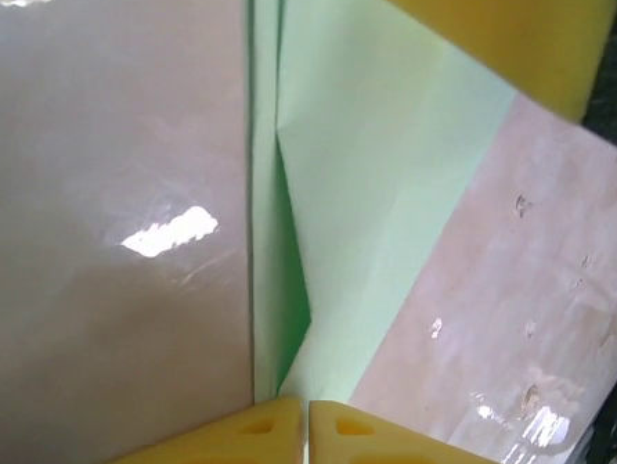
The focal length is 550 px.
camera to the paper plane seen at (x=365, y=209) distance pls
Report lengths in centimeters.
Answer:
9.4
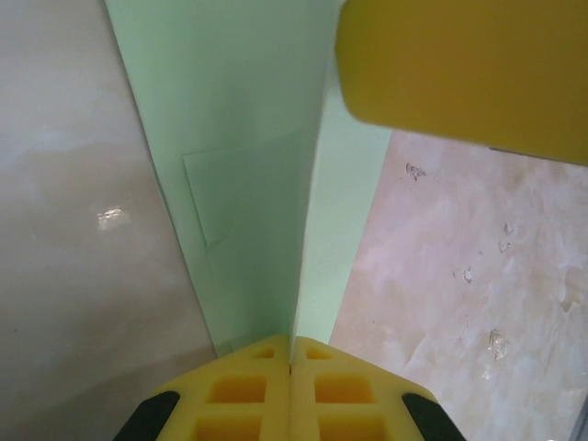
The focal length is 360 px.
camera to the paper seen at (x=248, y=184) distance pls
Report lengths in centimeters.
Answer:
9.3
